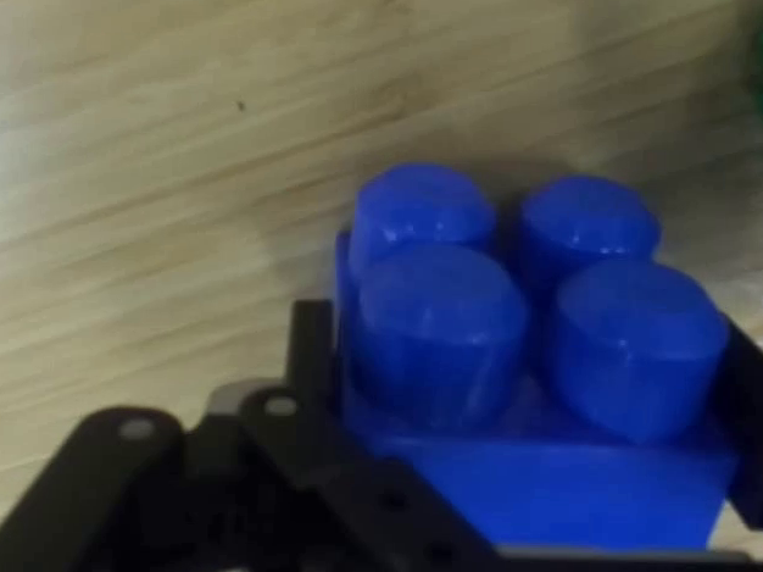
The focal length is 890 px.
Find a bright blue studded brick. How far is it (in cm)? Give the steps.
Position in the image: (550, 484)
Opposite edges: (343, 357), (717, 357)
Span in pixels = 717 - 343 = 374 px
Physical span ~ 5.7 cm
Depth = focal length * physical span / span in pixels = 890 * 5.7 / 374 = 13.6 cm
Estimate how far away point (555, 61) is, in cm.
17.4
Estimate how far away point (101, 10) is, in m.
0.162
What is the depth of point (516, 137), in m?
0.182
